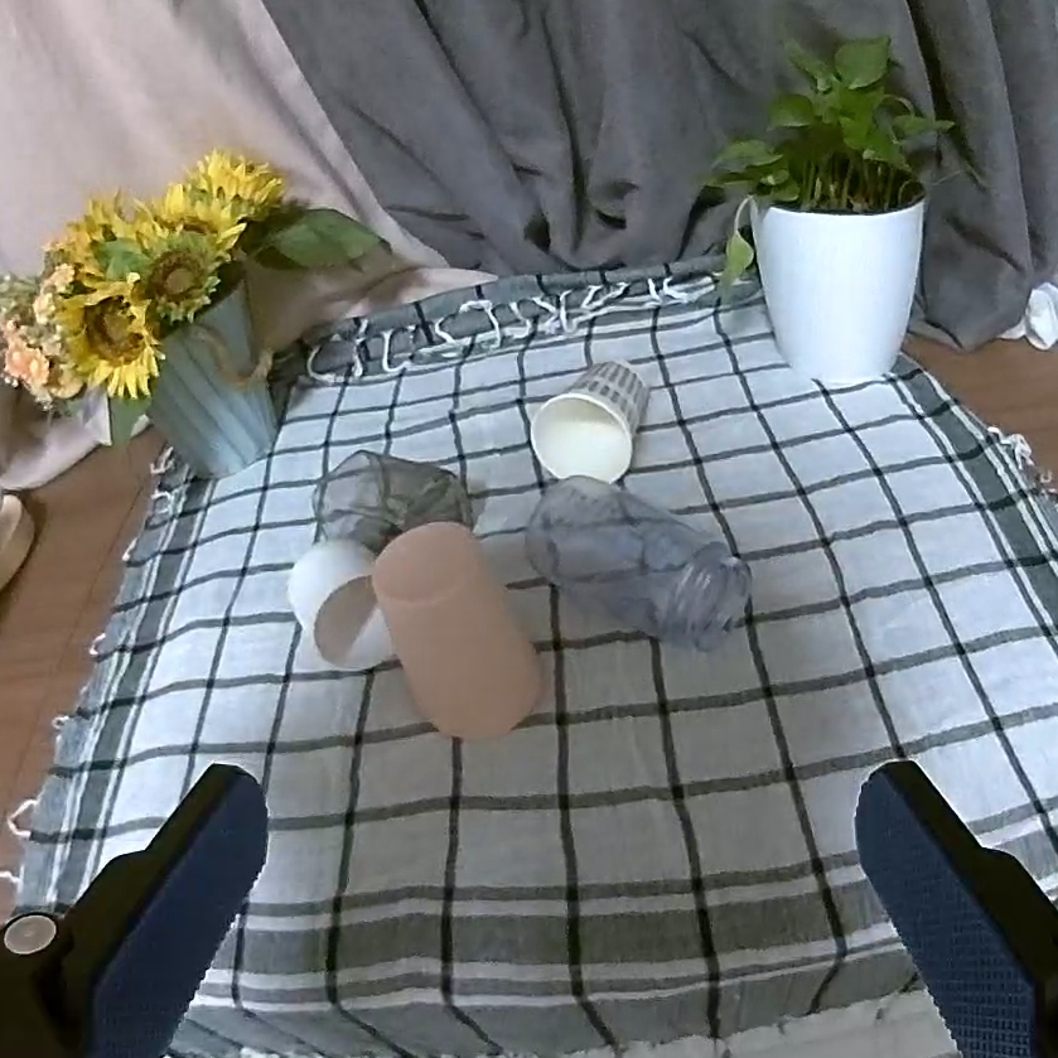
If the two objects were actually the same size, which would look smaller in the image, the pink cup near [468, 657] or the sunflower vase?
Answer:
the sunflower vase
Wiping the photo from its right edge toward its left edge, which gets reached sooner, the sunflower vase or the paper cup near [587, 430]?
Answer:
the paper cup
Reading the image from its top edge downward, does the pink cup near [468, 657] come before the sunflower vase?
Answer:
no
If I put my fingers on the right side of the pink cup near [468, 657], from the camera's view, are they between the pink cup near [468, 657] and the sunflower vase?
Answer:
no
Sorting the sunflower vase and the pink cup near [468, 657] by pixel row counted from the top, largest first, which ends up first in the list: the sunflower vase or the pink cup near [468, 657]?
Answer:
the pink cup
